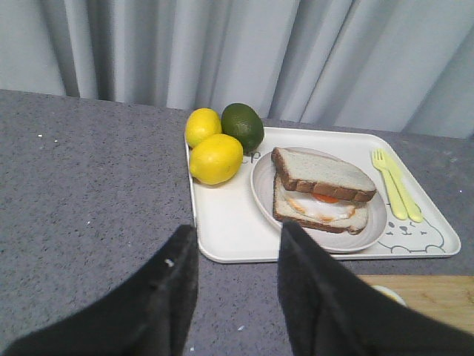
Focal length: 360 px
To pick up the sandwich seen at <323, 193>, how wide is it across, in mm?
127

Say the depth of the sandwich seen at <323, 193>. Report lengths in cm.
47.3

